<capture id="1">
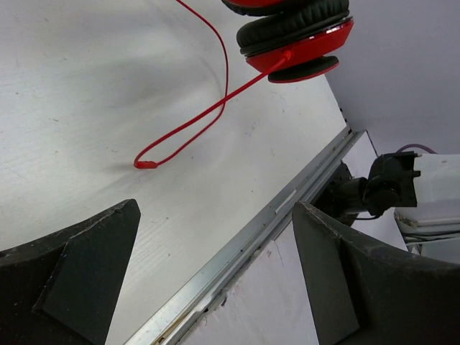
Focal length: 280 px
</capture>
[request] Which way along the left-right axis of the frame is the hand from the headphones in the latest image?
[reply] left
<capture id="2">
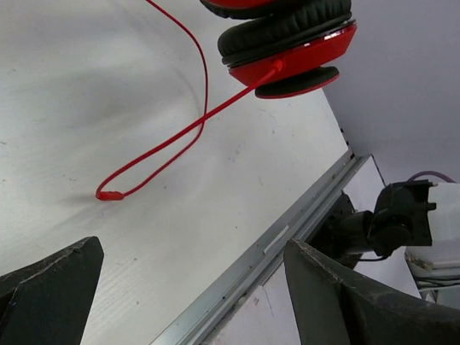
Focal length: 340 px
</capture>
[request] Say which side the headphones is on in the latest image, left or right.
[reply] right
